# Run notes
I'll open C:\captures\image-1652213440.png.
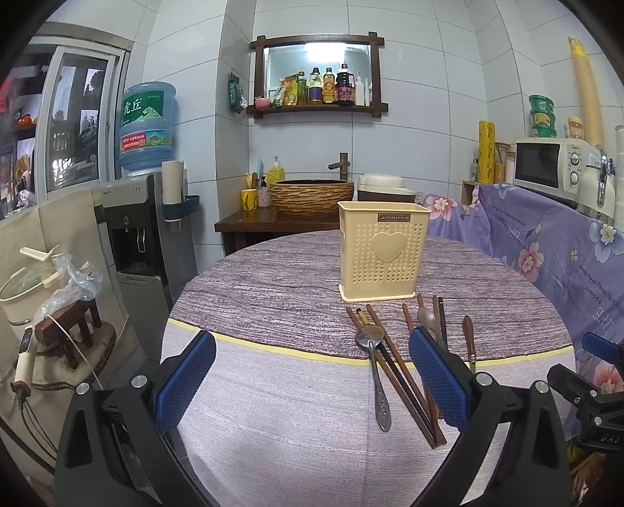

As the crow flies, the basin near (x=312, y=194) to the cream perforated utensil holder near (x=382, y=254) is 60.7cm.
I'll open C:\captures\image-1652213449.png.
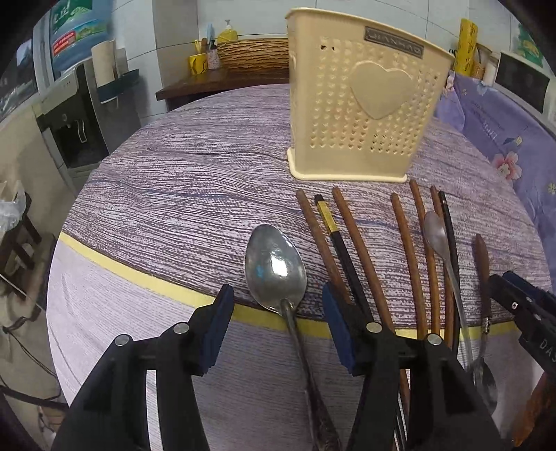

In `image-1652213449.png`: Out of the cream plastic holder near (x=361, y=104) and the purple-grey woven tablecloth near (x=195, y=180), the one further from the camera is the purple-grey woven tablecloth.
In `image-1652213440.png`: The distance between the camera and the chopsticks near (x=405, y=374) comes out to 23.6cm.
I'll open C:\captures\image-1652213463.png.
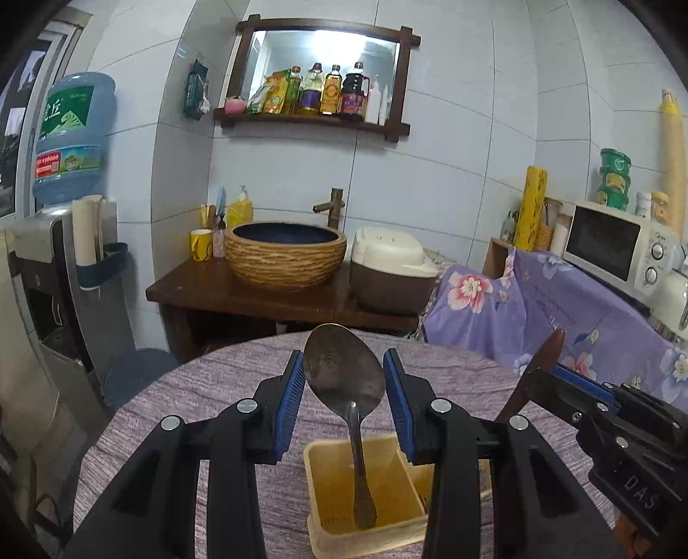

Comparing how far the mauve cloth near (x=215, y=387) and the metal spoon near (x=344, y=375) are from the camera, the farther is the mauve cloth.
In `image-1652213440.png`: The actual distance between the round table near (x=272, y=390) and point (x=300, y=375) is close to 3.7cm.
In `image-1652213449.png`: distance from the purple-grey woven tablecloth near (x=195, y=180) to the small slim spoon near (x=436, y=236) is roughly 22.3cm
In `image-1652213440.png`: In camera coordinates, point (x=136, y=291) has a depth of 85.1cm.
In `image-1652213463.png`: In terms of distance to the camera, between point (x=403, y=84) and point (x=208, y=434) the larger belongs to point (x=403, y=84).
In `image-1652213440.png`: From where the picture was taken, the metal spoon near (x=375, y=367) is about 24.5cm away.
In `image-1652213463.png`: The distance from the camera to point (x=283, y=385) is 9.1cm.
